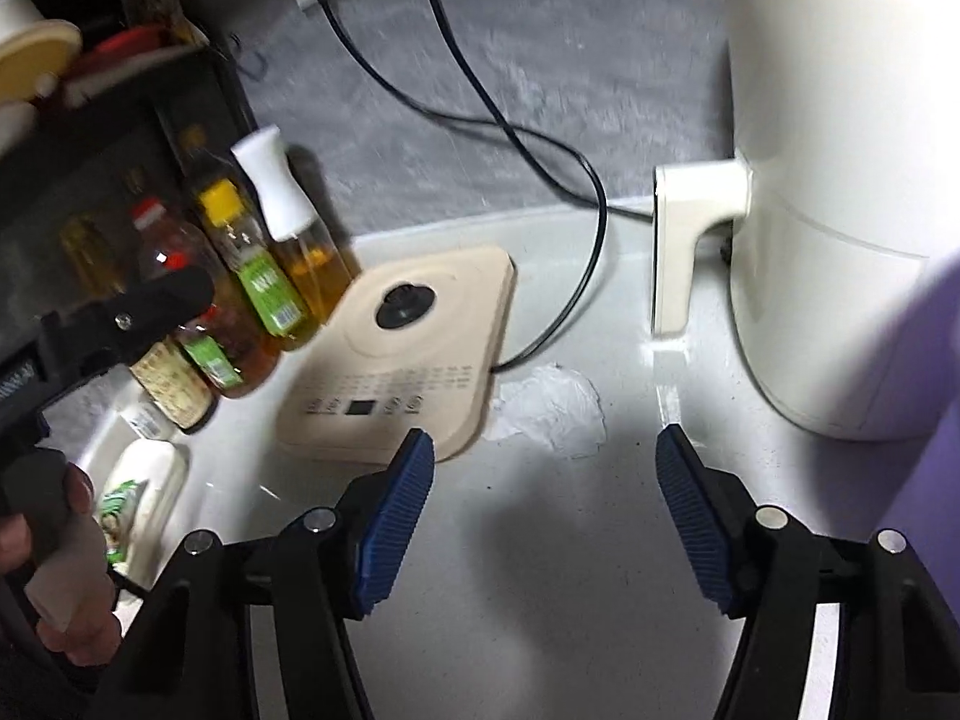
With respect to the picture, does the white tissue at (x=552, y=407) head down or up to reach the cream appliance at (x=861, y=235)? Up.
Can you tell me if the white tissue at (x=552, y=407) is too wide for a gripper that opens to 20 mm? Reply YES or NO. YES.
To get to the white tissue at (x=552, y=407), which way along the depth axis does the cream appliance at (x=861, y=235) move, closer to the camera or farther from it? Farther.
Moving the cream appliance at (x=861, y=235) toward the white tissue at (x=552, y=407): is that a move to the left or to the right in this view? Left.
